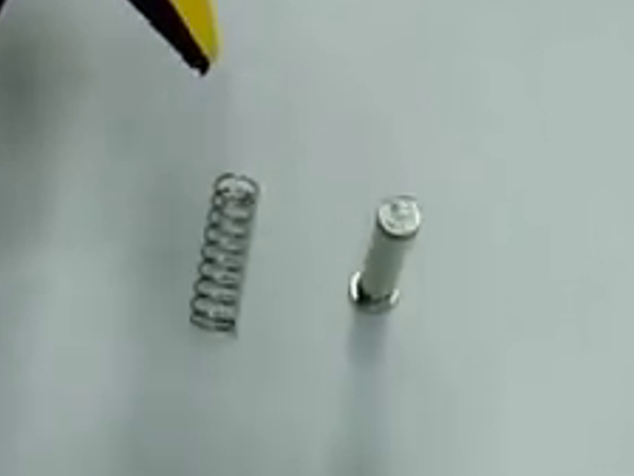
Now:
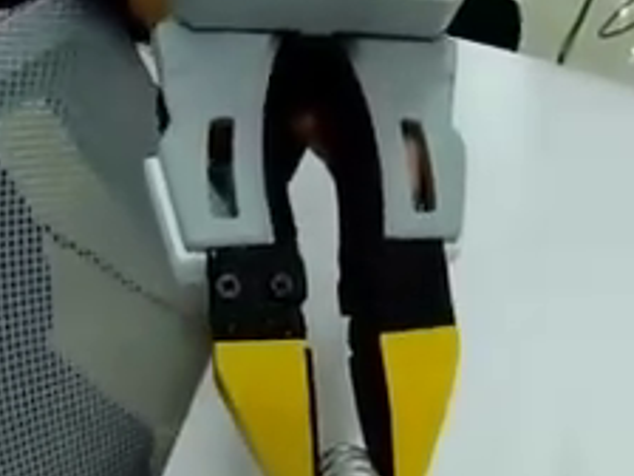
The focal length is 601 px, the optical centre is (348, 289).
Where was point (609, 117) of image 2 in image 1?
out of view
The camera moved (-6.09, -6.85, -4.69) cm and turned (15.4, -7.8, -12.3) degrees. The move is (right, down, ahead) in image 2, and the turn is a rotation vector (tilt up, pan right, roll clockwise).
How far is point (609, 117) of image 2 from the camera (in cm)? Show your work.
Same point in image 1: out of view, so can't triangulate
Depth by eye ≈ 43.1 cm
